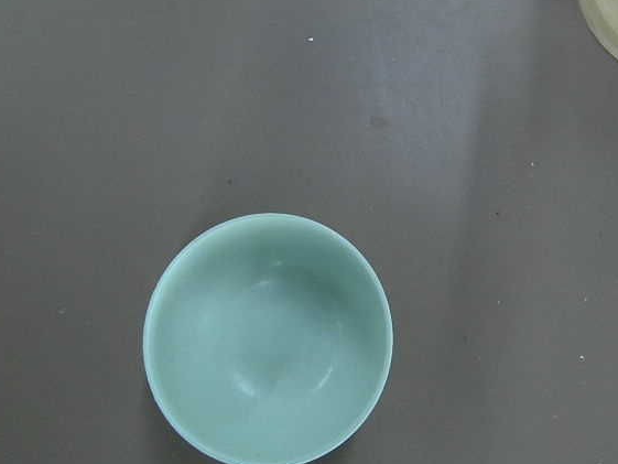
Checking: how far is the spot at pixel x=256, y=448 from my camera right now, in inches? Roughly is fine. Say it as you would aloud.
eleven inches
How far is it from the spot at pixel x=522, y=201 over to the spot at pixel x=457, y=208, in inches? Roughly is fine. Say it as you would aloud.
two inches
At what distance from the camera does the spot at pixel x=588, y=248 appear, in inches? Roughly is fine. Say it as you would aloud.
thirteen inches
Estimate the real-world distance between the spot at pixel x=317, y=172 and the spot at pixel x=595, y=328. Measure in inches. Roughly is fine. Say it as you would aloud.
eight inches
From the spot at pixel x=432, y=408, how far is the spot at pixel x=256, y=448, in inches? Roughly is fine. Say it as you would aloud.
four inches
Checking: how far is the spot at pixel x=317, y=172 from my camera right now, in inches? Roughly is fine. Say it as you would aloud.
fourteen inches
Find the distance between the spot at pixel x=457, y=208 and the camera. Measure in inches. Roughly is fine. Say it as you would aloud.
fourteen inches
